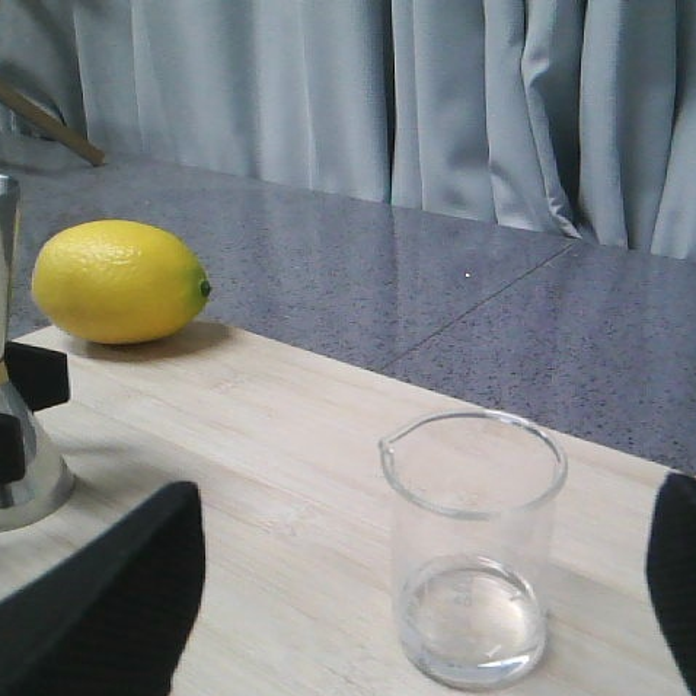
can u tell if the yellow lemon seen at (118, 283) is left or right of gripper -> It's left for the yellow lemon seen at (118, 283).
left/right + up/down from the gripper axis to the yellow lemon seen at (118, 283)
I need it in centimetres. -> You'd move 14.8 centimetres to the left and 2.6 centimetres down.
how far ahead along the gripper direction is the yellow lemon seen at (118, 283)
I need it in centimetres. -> 23.1 centimetres ahead.
